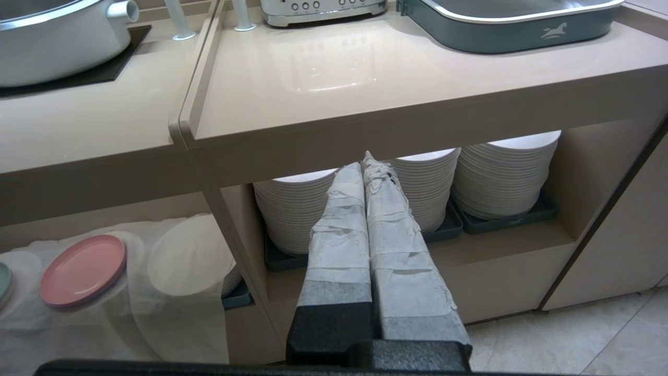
1. Tell me whether the spot at pixel x=224, y=84 is closer to the camera than the spot at pixel x=392, y=129.
[A] No [B] Yes
[A] No
2. Tell me the distance from the viewpoint to the spot at pixel x=614, y=30.
[A] 30.3 cm [B] 132.9 cm [C] 63.4 cm [D] 14.5 cm
[C] 63.4 cm
3. Please tell me the depth of the spot at pixel x=475, y=282 as seen from the camera.
[A] 94.1 cm [B] 48.3 cm
[A] 94.1 cm
4. Calculate the distance from the spot at pixel x=224, y=84 to the spot at pixel x=475, y=282.
[A] 82.0 cm [B] 42.9 cm
[A] 82.0 cm
5. How far from the camera would you say the spot at pixel x=297, y=41 is?
[A] 72.4 cm [B] 241.6 cm [C] 132.2 cm [D] 39.6 cm
[A] 72.4 cm
6. In terms of distance to the camera, which is greater: the spot at pixel x=381, y=89 or the spot at pixel x=282, y=274?
[A] the spot at pixel x=381, y=89 [B] the spot at pixel x=282, y=274
[B] the spot at pixel x=282, y=274
7. Distance, the spot at pixel x=282, y=274 to the spot at pixel x=614, y=30?
[A] 385.0 cm [B] 801.2 cm [C] 88.9 cm [D] 185.0 cm
[C] 88.9 cm
